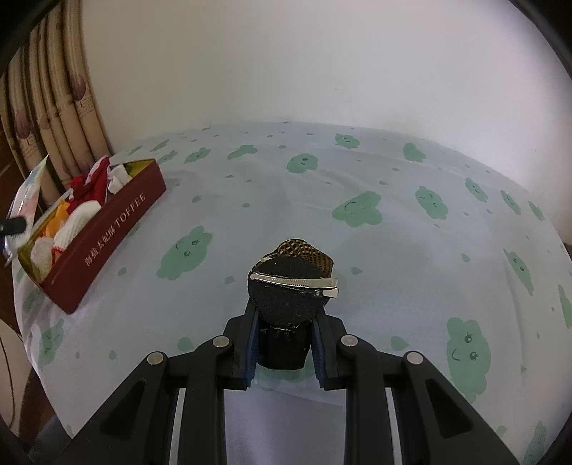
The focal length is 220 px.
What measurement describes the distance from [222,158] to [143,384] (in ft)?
1.16

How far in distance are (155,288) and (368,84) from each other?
0.47 m

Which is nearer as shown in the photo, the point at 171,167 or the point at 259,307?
the point at 259,307

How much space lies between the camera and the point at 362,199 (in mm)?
230

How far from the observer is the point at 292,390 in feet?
0.35

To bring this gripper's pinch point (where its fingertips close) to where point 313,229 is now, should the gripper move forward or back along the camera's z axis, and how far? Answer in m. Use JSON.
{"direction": "forward", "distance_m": 0.072}

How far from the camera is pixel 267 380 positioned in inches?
4.43

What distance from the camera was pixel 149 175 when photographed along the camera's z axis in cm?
25.0

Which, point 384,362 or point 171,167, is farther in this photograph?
point 171,167

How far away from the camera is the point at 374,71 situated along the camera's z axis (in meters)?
0.30

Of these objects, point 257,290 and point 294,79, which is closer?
point 257,290

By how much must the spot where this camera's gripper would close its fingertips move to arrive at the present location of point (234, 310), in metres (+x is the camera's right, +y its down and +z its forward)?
(-0.036, 0.011, 0.018)

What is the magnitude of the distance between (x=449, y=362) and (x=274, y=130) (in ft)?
1.53

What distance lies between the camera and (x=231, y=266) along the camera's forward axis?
177 mm

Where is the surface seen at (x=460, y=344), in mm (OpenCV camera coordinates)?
(127, 73, 107)

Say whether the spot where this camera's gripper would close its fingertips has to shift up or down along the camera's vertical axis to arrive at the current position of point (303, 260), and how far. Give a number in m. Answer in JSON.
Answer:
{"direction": "up", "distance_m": 0.027}

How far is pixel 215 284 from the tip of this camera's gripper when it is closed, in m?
0.07

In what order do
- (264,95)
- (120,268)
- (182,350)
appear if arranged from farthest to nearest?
(264,95) > (120,268) > (182,350)

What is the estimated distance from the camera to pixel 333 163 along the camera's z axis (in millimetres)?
297

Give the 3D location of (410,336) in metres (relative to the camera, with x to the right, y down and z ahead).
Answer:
(0.085, 0.063, 0.121)

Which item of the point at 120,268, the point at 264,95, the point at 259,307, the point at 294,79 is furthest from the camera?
the point at 264,95

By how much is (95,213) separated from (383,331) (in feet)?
0.96

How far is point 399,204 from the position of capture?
22.2cm

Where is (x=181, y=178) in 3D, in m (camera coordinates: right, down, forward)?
(-0.161, -0.101, 0.310)

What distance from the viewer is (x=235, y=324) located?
0.09 m

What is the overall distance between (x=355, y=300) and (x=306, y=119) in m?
0.42

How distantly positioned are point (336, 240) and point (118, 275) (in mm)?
217
